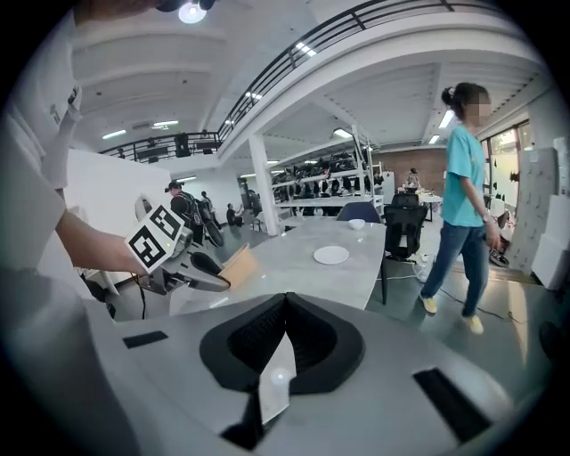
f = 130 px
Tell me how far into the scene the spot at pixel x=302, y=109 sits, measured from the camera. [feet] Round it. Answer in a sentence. I'd estimate 8 ft.
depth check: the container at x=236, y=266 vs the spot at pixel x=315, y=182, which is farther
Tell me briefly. Probably the spot at pixel x=315, y=182.
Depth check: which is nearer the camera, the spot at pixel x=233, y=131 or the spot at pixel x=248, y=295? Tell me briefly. The spot at pixel x=248, y=295, it seems.
